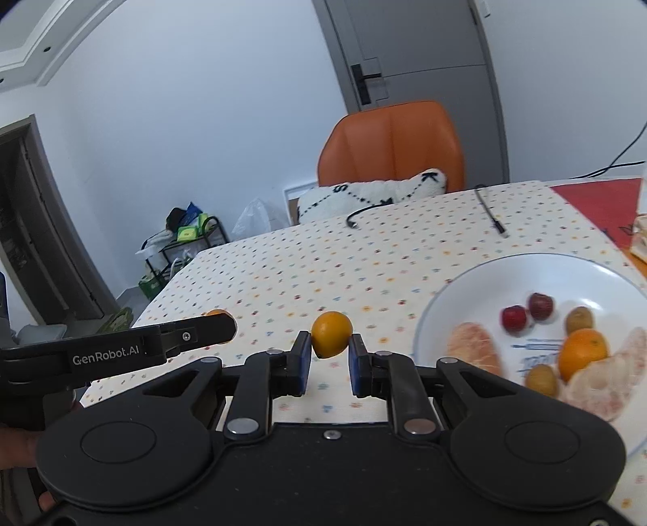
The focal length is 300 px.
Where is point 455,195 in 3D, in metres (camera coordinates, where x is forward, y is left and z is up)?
(0.501, -0.222, 0.128)

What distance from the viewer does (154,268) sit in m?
2.016

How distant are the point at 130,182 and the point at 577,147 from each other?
105.20 inches

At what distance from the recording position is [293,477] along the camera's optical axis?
4.3 cm

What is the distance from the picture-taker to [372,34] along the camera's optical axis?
4.154ft

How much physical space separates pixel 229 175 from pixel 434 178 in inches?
56.32

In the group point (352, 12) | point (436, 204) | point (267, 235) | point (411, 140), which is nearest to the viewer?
point (436, 204)

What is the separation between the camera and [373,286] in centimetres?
33.9

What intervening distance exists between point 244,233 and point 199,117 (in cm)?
80.9

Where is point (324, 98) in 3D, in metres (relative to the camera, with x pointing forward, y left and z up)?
(1.505, 0.045, 0.938)

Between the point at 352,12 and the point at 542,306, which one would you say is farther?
the point at 352,12

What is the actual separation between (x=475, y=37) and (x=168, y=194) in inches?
87.89

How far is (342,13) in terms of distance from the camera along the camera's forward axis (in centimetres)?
120.9

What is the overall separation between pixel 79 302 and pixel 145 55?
2.429 m

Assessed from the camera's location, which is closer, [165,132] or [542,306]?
[542,306]

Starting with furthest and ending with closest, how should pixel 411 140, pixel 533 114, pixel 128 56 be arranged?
pixel 128 56, pixel 533 114, pixel 411 140

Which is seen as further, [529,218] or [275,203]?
[275,203]

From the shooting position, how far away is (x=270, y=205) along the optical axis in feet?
5.721

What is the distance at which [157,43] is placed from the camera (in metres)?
1.307

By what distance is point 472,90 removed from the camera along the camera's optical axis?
1.357 metres

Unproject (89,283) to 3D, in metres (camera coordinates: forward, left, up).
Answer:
(2.171, 2.292, -0.156)

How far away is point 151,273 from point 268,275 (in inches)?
82.37

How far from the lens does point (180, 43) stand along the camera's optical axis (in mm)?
1322
